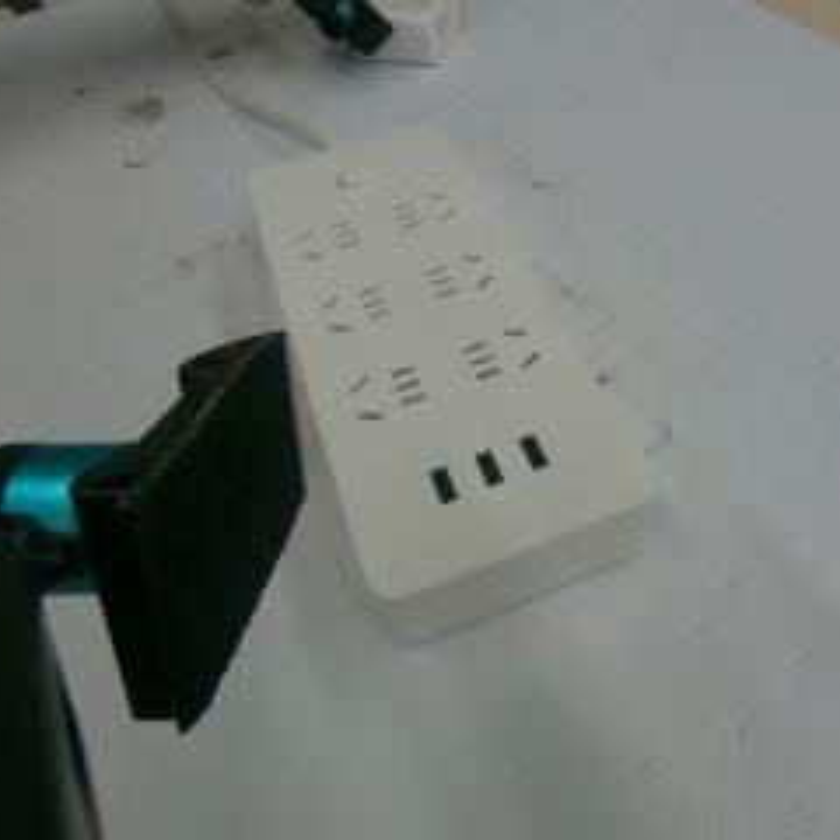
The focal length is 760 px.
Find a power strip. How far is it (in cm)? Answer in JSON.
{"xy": [495, 477], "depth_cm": 21.8}
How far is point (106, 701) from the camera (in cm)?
21.5
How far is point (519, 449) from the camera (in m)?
0.224
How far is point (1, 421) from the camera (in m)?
0.283
